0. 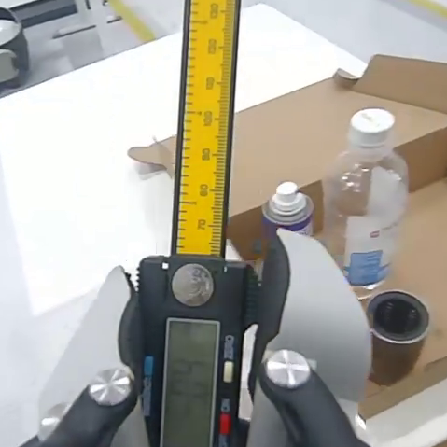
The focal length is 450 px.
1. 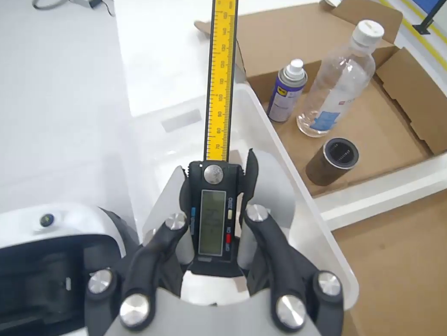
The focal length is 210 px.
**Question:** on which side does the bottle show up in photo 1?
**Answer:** right

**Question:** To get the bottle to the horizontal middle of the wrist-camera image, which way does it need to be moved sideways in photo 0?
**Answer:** left

